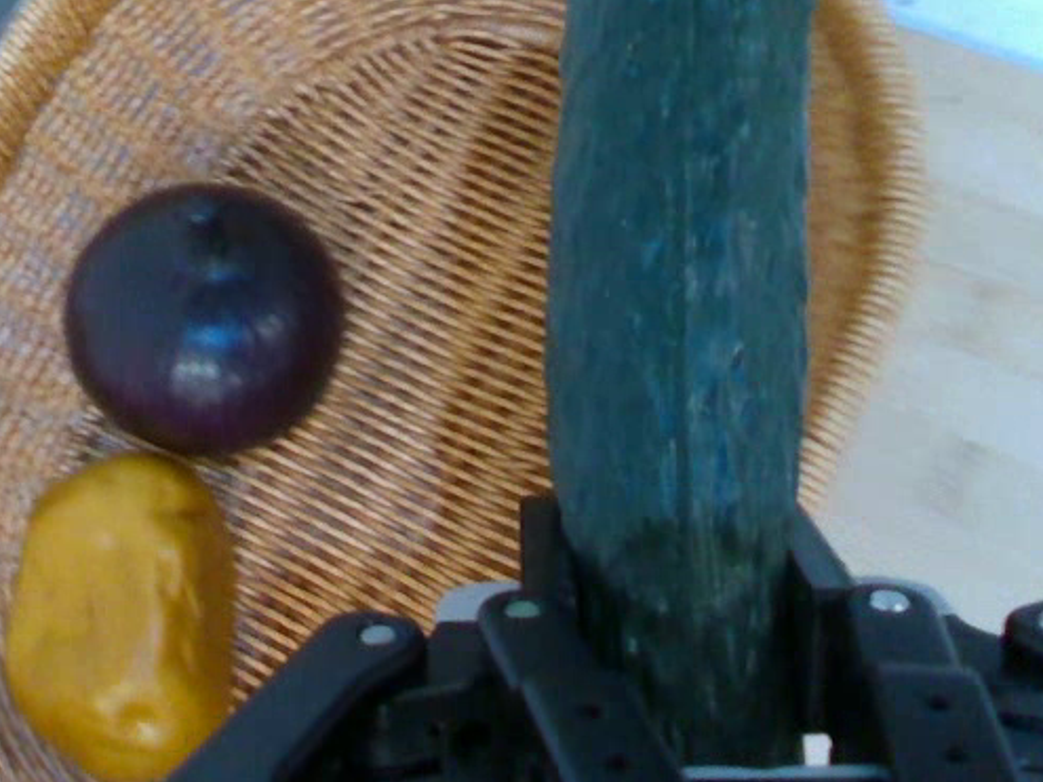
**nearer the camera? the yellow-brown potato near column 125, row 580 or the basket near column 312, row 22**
The yellow-brown potato sits closer.

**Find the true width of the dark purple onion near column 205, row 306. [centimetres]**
That'd be about 7.7 cm.

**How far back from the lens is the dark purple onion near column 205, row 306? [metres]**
It's roughly 0.346 m from the lens.

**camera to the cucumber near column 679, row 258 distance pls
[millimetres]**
About 147 mm.

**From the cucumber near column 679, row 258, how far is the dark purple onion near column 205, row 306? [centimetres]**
Just about 21.8 cm.

